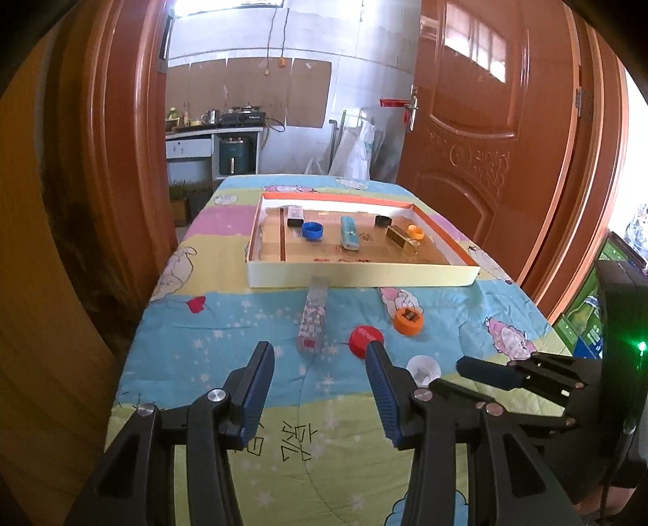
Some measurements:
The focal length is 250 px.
how far the spot at pixel (245,305) from the spot at pixel (516,205)
[1] 29.2 inches
[2] 20.4 inches
Answer:
1
Which has the larger distance to the camera, the spot at pixel (260,231) or the spot at pixel (216,119)?
[1] the spot at pixel (216,119)
[2] the spot at pixel (260,231)
Answer:
1
Depth check: which is nearer the camera, the spot at pixel (245,305) or the spot at pixel (495,371)?
[1] the spot at pixel (245,305)
[2] the spot at pixel (495,371)
Answer:
2
Tell me the distance from the camera to the spot at pixel (516,205).
[1] 10.6 inches
[2] 79.0 inches
[3] 20.7 inches
[4] 40.5 inches
Answer:
3
From the camera, how far is the spot at pixel (332,319)?
[1] 18.9 inches
[2] 9.3 inches
[3] 38.3 inches
Answer:
2
Give me the range from the camera to the spot at pixel (291,457).
[1] 2.8 inches
[2] 1.6 inches
[3] 5.1 inches
[4] 0.9 inches
Answer:
3
What distance is there between the spot at pixel (216,119) and the spot at pixel (332,319)?
[1] 42.9 inches
[2] 166.1 inches
[3] 84.4 inches
[4] 327.0 inches
Answer:
3
